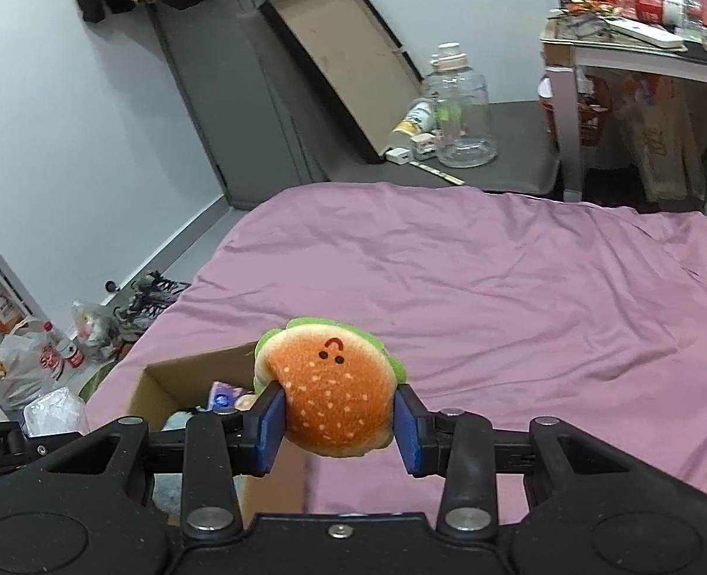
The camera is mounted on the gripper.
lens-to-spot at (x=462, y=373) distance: 40 cm.
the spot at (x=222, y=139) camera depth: 157 cm.
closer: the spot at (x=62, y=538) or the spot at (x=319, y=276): The spot at (x=62, y=538).
